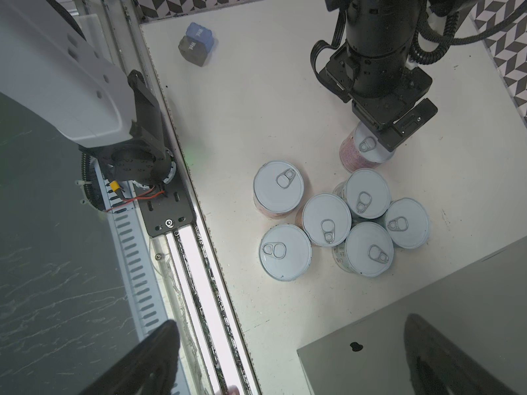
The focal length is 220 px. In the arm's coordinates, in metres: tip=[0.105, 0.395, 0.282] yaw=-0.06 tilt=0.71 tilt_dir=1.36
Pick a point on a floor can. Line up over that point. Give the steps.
Floor can: pixel (284, 246)
Where the gripper would land: (260, 282)
Gap right in the picture ≈ 0.032 m
Gap up in the picture ≈ 0.050 m
Picture right, in the arm's axes = (cos(yaw), sin(yaw)) = (cos(-0.06), sin(-0.06)) = (0.998, -0.060)
Picture up, in the arm's axes = (-sin(yaw), cos(yaw)) = (0.060, 0.998)
Move = gap right × picture right + gap up × picture up = 0.032 × (0.998, -0.060) + 0.050 × (0.060, 0.998) = (0.035, 0.048) m
Target = tip + move = (0.105, 0.395) + (0.035, 0.048) = (0.140, 0.443) m
Distance to move = √(0.035² + 0.048²) = 0.059 m
Lined up before moving (within 0.02 m)? 0.059 ≥ 0.02, so no
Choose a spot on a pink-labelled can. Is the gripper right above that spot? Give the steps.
Pink-labelled can: pixel (363, 152)
Where the gripper would land: (260, 282)
Gap right in the picture ≈ 0.155 m
Gap up in the picture ≈ 0.186 m
Picture right, in the arm's axes = (cos(yaw), sin(yaw)) = (cos(-0.06), sin(-0.06)) = (0.998, -0.060)
Picture up, in the arm's axes = (-sin(yaw), cos(yaw)) = (0.060, 0.998)
Move = gap right × picture right + gap up × picture up = 0.155 × (0.998, -0.060) + 0.186 × (0.060, 0.998) = (0.166, 0.176) m
Target = tip + move = (0.105, 0.395) + (0.166, 0.176) = (0.271, 0.571) m
Distance to move = √(0.166² + 0.176²) = 0.242 m
Lined up (within 0.02 m)? 0.242 ≥ 0.02, so no
